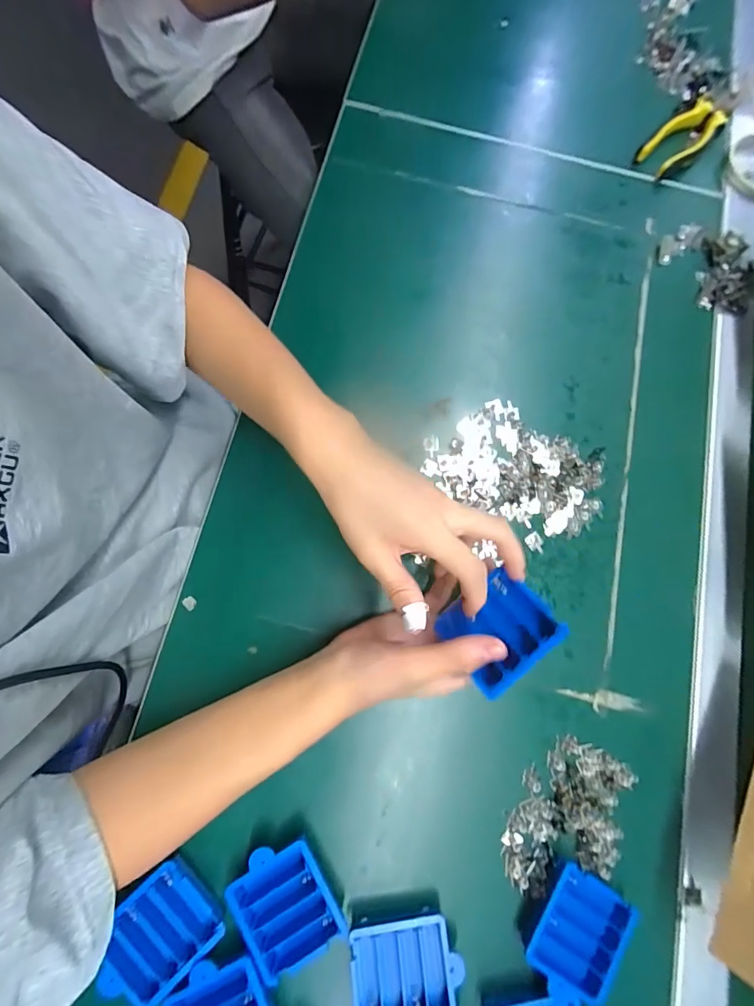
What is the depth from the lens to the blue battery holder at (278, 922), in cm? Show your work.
Edge pixels: (255, 850), (310, 960)
Real size across the line of sight: about 9.0 cm
Apparent size = sqrt((310 - 255)^2 + (960 - 850)^2) = 123 px
Focal length: about 420 px
Distance from the camera = focal length * real size / apparent size = 420 * 9.0 / 123 = 30.7 cm
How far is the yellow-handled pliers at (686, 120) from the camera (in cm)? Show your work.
Edge pixels: (654, 180), (725, 110)
Real size across the line of sight: about 11.4 cm
Apparent size = sqrt((725 - 654)^2 + (180 - 110)^2) = 100 px
Distance from the camera = focal length * real size / apparent size = 420 * 11.4 / 100 = 47.9 cm
